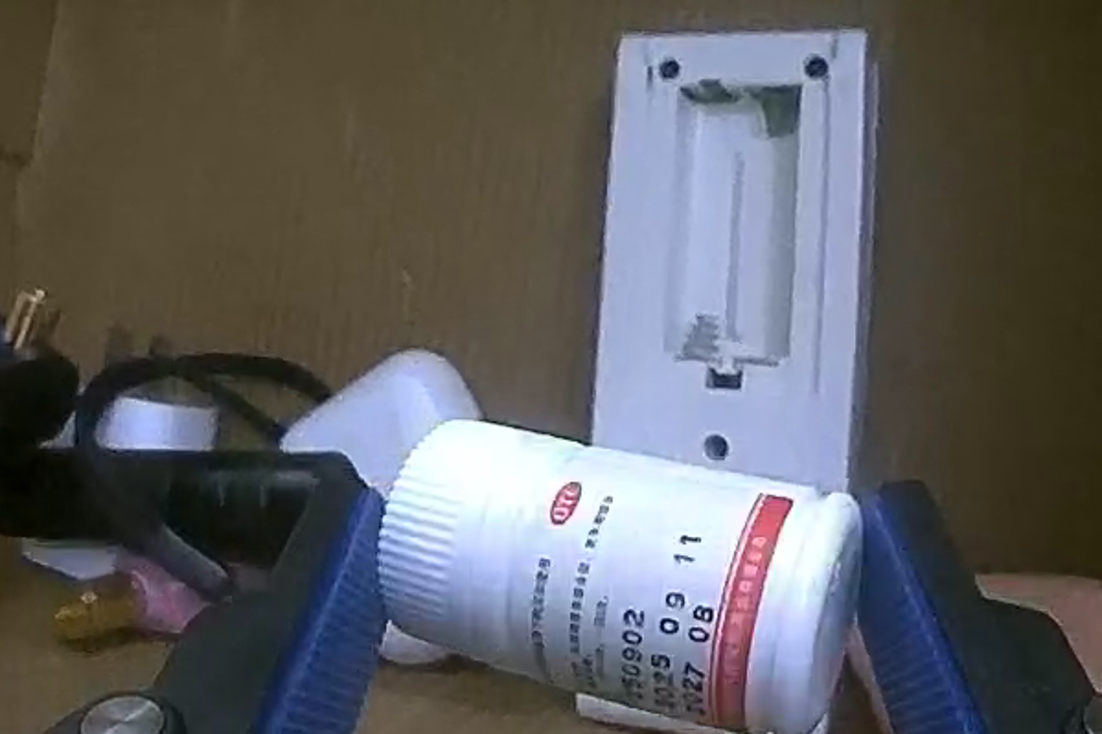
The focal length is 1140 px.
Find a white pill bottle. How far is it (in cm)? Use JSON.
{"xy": [661, 587], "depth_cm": 10.4}
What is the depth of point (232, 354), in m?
0.24
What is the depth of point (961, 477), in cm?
18.5
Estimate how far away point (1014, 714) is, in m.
0.08
